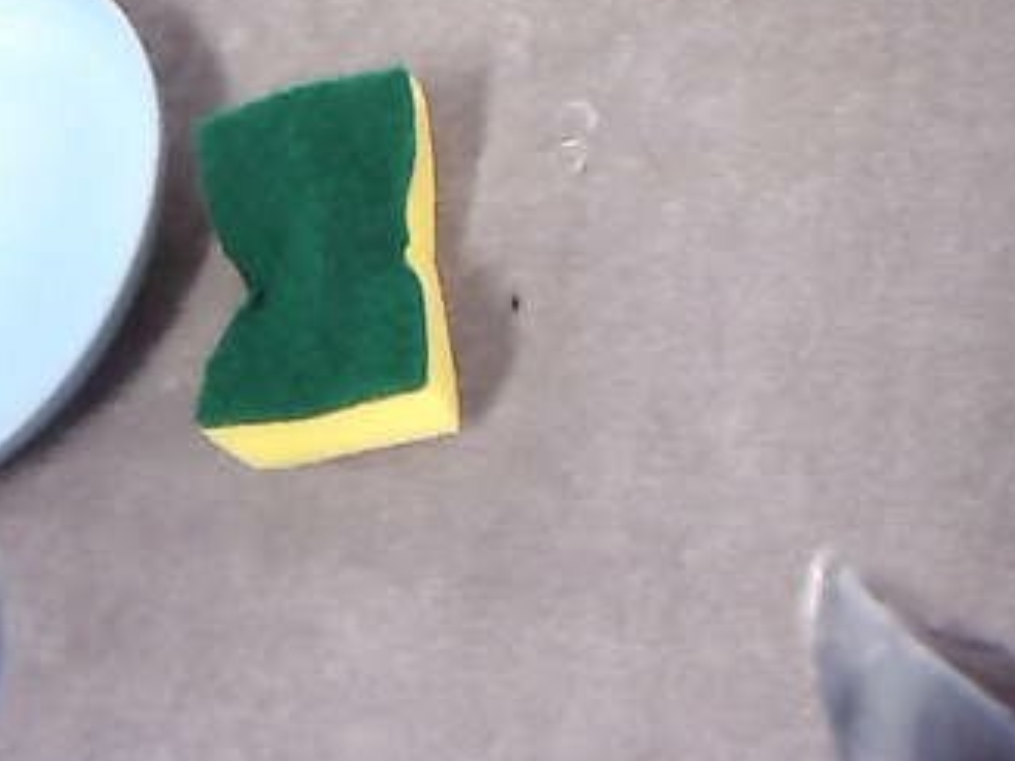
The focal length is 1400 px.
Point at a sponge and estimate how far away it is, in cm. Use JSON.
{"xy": [330, 364], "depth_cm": 35.3}
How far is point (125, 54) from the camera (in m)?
0.440
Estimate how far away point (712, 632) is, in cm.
32.5
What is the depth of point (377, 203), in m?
0.367
